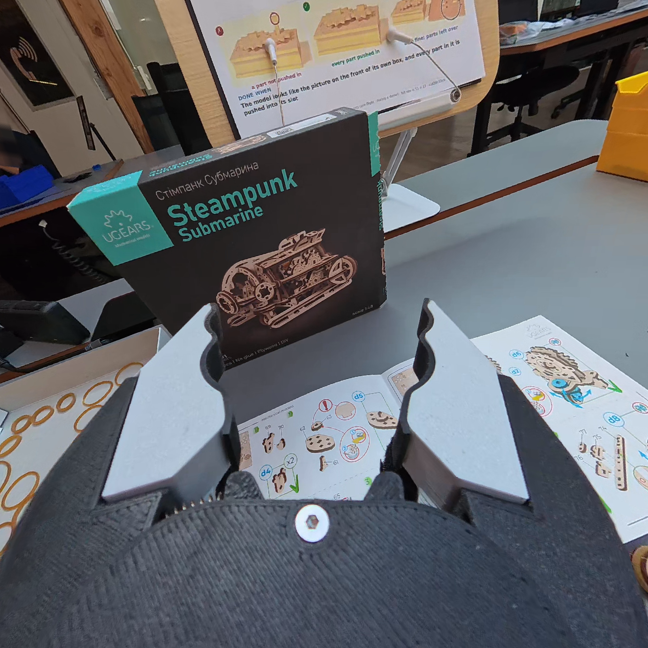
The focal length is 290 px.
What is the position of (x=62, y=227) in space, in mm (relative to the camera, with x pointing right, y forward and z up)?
(-1237, 1334, 456)

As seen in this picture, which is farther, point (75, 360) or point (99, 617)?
point (75, 360)

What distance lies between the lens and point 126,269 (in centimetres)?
18.8

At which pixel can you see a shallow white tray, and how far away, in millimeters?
(73, 386), 301 millimeters

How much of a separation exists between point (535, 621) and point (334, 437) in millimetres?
165

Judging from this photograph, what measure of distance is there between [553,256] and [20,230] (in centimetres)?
191.7

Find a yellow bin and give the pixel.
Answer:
[636,132]

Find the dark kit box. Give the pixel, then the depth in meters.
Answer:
[246,228], 0.200 meters

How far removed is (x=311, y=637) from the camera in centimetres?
3.9

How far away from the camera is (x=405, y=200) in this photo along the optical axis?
466mm

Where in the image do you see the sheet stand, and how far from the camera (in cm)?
(482, 56), 31.8 cm

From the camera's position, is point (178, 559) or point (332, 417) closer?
point (178, 559)

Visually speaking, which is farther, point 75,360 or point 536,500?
point 75,360

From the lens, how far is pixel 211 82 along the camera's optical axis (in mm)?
276

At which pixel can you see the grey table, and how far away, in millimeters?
(515, 265), 308 millimeters

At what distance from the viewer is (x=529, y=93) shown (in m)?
2.143

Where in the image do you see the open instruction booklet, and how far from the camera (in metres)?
(349,427), 0.202 metres

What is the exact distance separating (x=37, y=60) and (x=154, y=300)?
15.318 ft

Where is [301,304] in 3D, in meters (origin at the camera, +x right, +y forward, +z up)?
(-0.021, 0.259, 0.018)

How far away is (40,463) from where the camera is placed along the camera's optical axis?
242mm

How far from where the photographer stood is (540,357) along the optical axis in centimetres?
22.3

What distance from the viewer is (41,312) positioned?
0.320 m

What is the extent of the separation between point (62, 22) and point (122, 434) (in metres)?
4.769
